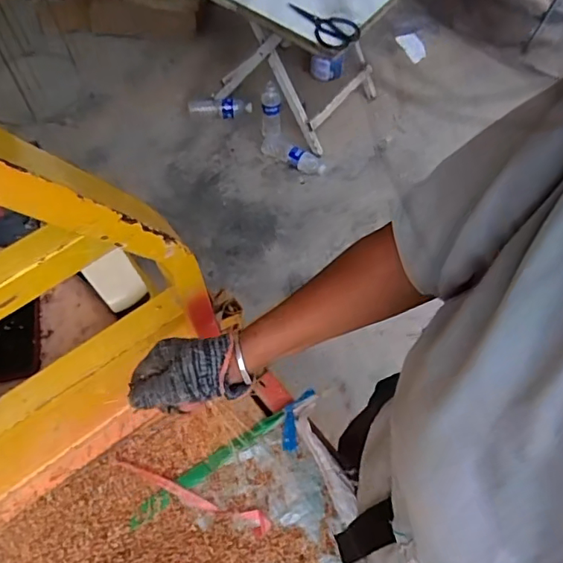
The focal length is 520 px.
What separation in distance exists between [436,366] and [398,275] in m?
0.16

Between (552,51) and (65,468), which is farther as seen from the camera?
(552,51)

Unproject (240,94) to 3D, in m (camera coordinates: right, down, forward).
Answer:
(-0.133, -0.614, 1.713)

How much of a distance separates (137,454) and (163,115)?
4.477 ft

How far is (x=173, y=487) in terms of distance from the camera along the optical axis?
0.74m

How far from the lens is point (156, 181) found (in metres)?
1.71

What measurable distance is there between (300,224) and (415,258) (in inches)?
47.08

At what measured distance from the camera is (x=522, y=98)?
1.95 meters

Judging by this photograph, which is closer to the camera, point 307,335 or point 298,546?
point 307,335

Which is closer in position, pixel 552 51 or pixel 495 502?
pixel 495 502

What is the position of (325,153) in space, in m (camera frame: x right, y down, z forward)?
(0.143, -0.412, 1.686)

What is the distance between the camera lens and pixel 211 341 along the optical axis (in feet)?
1.63

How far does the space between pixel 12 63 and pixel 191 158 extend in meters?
0.73

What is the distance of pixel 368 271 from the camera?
46.9 centimetres

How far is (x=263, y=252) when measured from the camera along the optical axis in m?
1.55

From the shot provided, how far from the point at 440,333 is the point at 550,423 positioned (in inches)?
4.18

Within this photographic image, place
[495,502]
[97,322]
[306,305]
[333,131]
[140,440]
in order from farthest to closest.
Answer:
[333,131], [140,440], [97,322], [306,305], [495,502]

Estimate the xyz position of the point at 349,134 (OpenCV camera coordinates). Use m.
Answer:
(0.225, -0.485, 1.725)

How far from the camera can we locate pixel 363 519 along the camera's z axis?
1.541ft

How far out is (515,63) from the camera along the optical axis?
193.3 cm

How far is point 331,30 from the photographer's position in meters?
1.23

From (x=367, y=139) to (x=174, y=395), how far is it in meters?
1.43

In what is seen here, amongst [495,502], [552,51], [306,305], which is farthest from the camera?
[552,51]
